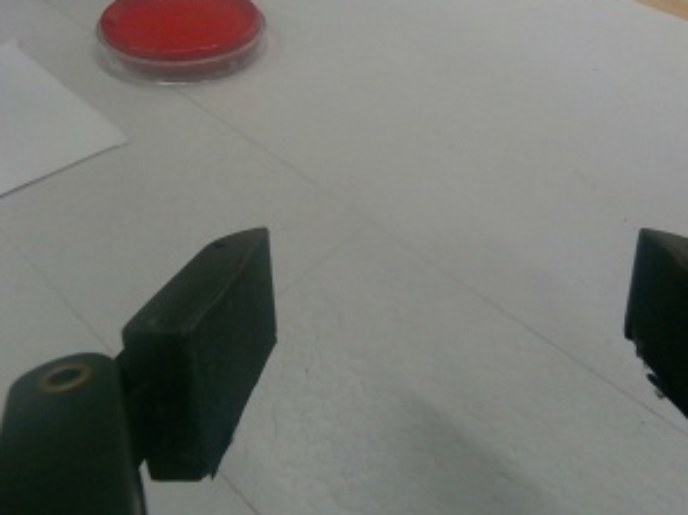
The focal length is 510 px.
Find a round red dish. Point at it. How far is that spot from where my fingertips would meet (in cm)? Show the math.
Where the fingertips would meet: at (445, 262), depth: about 11.2 cm
Round red dish: at (179, 31), depth: about 24.9 cm
Forward = object depth - fingertip depth = 24.9 - 11.2 = 13.7 cm
Right of the fingertips: about -11.9 cm
Down from the fingertips: about -10.5 cm
Total distance = sqrt(forward^2 + right^2 + down^2) = sqrt(13.7^2 + (-11.9)^2 + (-10.5)^2) = 21.0 cm
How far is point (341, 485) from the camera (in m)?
0.13
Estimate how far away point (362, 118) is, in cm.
23.6
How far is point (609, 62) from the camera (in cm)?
29.7
